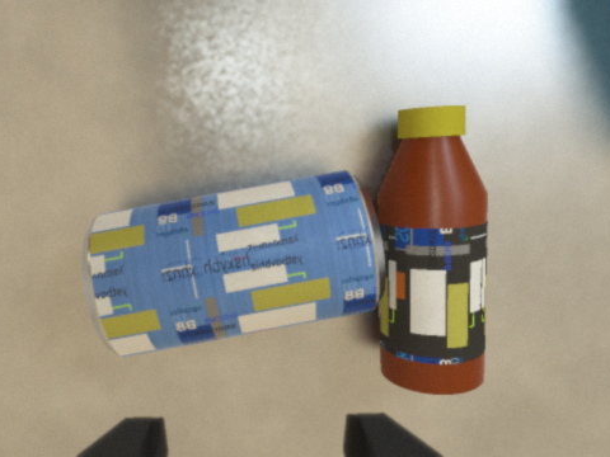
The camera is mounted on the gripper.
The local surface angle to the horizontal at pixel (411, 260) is 41 degrees.
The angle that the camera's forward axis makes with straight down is 12 degrees.
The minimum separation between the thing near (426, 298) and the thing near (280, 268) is 6mm.
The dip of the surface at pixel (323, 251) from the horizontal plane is 9 degrees.
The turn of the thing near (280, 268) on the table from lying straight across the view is 9 degrees.
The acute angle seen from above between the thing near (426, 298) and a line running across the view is 88 degrees.
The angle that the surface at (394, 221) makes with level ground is 62 degrees.
